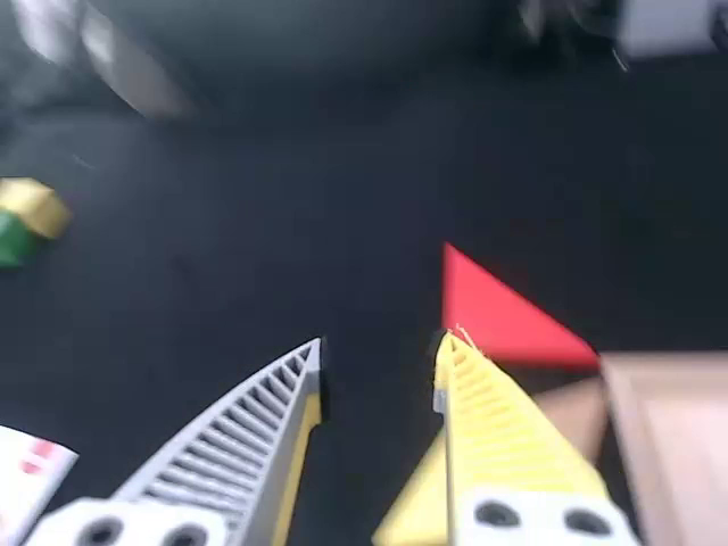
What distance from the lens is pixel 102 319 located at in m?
0.344

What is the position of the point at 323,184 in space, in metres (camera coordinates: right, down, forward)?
(-0.021, -0.062, 0.392)

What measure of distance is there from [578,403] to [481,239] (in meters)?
0.121

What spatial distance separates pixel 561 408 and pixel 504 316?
0.192 ft

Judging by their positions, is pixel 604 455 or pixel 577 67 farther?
pixel 577 67

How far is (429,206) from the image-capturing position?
35.4cm

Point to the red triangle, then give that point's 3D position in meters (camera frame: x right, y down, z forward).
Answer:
[501, 320], at (0.081, 0.029, 0.282)

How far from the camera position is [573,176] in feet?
1.120

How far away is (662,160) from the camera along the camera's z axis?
13.14 inches

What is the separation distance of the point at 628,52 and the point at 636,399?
1.037ft

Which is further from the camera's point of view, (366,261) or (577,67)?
(577,67)

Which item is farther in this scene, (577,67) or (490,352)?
(577,67)

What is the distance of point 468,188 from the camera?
35.7 centimetres

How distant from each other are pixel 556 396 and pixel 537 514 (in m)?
0.190

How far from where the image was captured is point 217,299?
336 mm

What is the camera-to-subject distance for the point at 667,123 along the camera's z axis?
0.357 m

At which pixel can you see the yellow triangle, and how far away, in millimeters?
(415, 513), 219 millimeters

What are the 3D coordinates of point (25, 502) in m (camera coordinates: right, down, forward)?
(-0.168, 0.121, 0.265)

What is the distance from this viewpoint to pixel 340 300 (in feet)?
1.047
